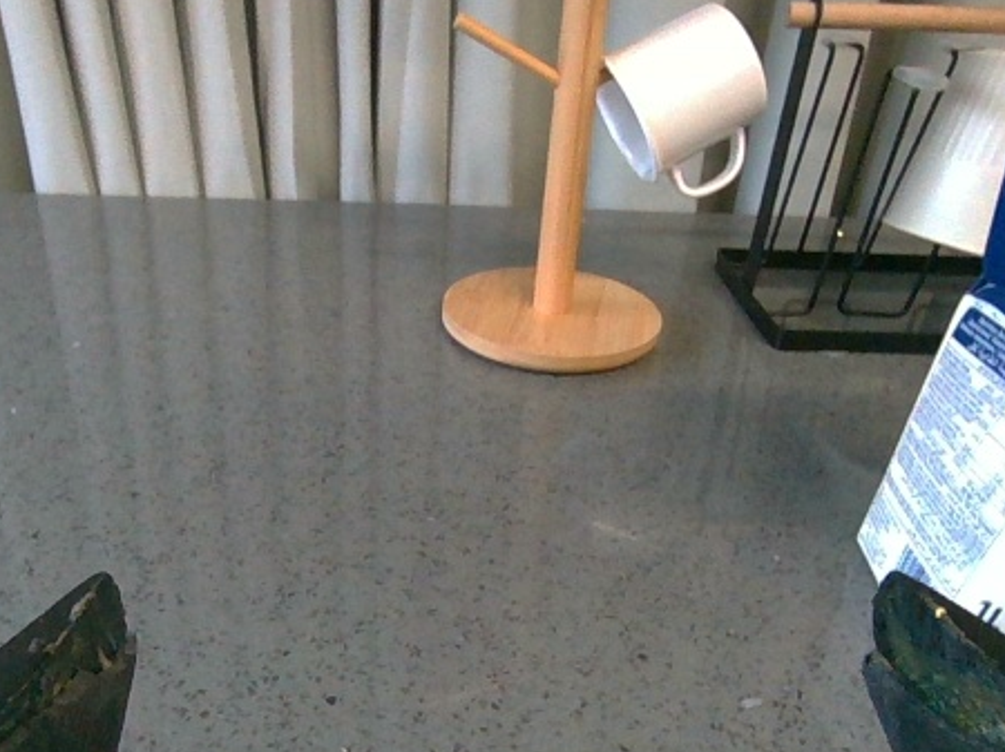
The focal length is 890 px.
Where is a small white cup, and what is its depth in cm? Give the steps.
Position in the image: (684, 90)
Edges: (620, 146), (763, 69)
Span in the image = √((763 − 620)² + (146 − 69)²) = 162 px
Actual span ≈ 8.5 cm
Distance from the camera = focal length × actual span ÷ span in the image = 890 × 8.5 ÷ 162 = 46.7 cm
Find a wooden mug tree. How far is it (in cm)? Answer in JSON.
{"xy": [546, 317], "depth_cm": 50.9}
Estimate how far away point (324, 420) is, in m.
0.430
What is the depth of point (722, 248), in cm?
62.7
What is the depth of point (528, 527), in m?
0.363
